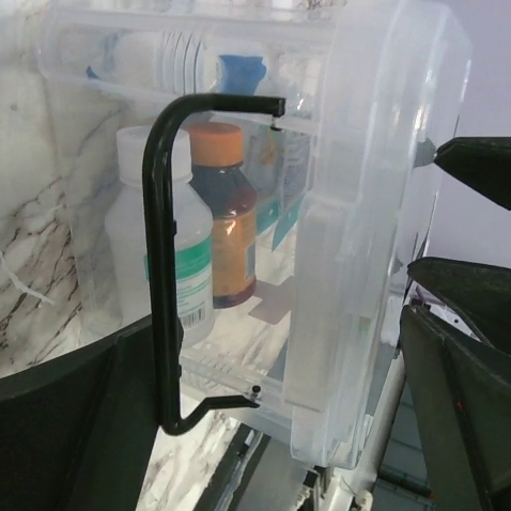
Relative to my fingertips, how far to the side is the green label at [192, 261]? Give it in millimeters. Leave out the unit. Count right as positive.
-44
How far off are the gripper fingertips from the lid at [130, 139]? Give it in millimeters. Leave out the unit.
93
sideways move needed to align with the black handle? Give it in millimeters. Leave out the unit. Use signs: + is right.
-28
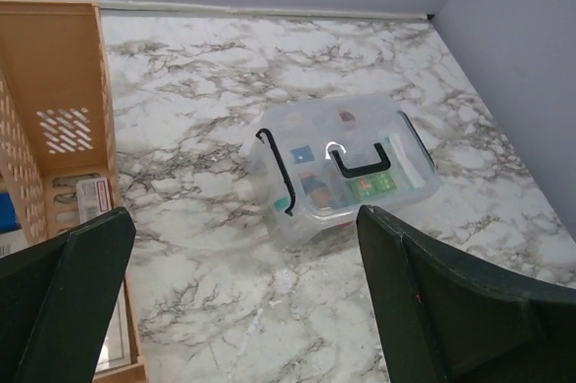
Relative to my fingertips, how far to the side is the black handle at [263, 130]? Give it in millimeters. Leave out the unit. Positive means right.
9
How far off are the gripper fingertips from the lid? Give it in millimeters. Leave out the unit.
360
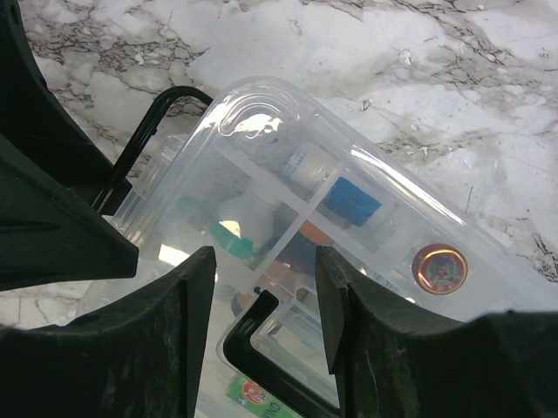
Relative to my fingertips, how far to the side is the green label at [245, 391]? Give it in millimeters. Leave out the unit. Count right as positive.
-12
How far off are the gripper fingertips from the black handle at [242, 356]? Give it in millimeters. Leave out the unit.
55
